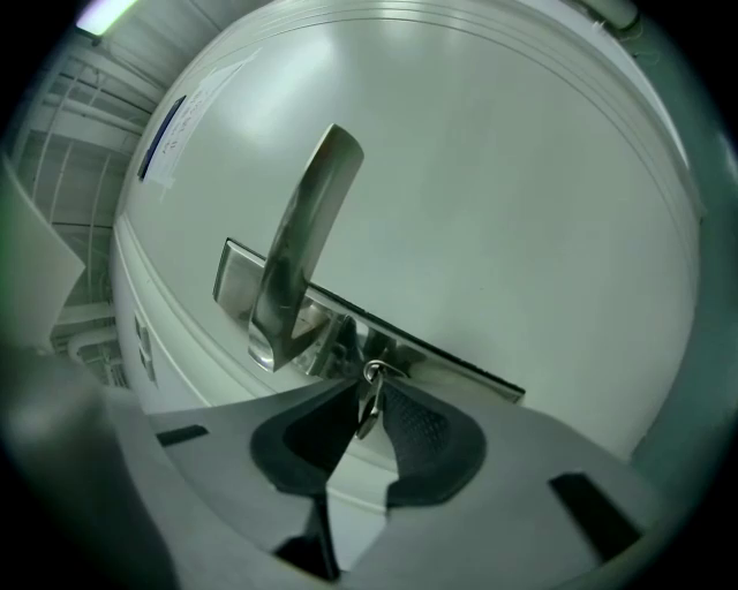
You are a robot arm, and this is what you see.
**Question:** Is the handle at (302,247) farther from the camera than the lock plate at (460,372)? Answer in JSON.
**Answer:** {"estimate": false}

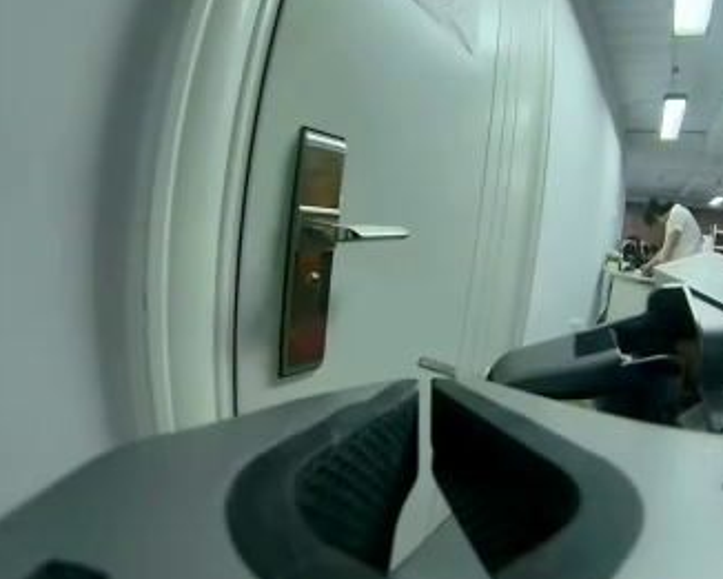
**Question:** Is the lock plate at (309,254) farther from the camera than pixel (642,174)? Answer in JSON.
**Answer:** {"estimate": false}

